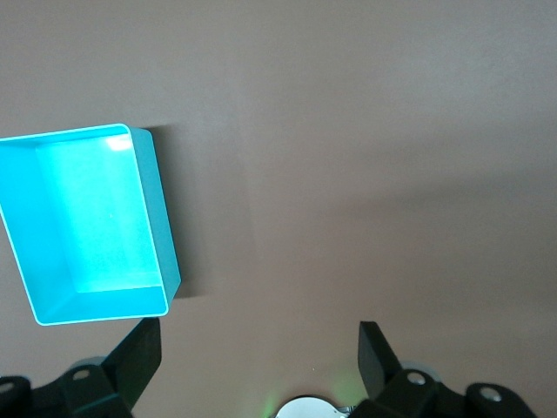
> How do pixel [316, 83] and pixel [37, 367] compare, which is closer to the camera?
(A) pixel [316, 83]
(B) pixel [37, 367]
(A) pixel [316, 83]
> Give an estimate of the distance between pixel [80, 239] and pixel [447, 168].
(A) 2056 mm
(B) 704 mm
(C) 1203 mm
(B) 704 mm
> How distant is pixel [37, 367] from pixel [173, 126]?
(A) 608 mm
(B) 159 mm
(C) 311 mm
(D) 1190 mm
(A) 608 mm
> Pixel [80, 239] closer than 1300 mm to the lens?
(A) Yes
(B) No
(A) Yes
> I'd like to know the distance between pixel [316, 83] and pixel [351, 167].
(A) 157 mm
(B) 60 mm
(C) 254 mm
(D) 98 mm
(A) 157 mm
> Check whether the distance from the camera to pixel [173, 126] is below 800 mm.
(A) Yes
(B) No
(A) Yes
> How far from the camera would you say pixel [447, 168] is?
(A) 600 mm
(B) 1460 mm
(C) 936 mm
(A) 600 mm
